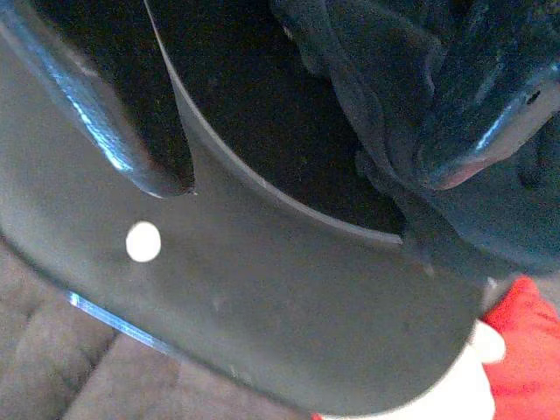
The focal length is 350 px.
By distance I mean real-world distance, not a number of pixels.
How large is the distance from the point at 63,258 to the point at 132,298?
0.043 metres

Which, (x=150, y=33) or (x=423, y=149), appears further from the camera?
(x=423, y=149)

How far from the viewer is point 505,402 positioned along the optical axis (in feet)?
1.707

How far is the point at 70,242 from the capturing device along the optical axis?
19.0 centimetres

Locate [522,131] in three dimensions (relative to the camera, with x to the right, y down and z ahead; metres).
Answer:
(0.047, -0.016, 0.067)

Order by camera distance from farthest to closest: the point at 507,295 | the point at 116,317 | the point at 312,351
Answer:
the point at 507,295, the point at 312,351, the point at 116,317

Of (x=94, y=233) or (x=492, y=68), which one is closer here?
(x=492, y=68)

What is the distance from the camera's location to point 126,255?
0.644 ft

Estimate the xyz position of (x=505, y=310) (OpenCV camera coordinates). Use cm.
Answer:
(35.0, 14.6, 53.8)

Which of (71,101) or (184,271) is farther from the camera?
(184,271)

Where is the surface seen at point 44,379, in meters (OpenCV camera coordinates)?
(-0.411, 0.283, 0.599)

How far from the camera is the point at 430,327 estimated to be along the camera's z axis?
0.262 metres

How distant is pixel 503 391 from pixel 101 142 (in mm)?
649

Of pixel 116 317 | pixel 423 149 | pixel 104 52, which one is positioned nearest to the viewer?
pixel 104 52

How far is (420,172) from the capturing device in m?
0.095

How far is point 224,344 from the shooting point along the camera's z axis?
8.16 inches

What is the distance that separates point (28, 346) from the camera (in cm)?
59.4

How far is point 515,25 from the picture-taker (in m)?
0.059

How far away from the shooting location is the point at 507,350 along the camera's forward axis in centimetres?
51.8

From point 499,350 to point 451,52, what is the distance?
22.24 inches

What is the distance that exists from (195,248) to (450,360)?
20.7 cm
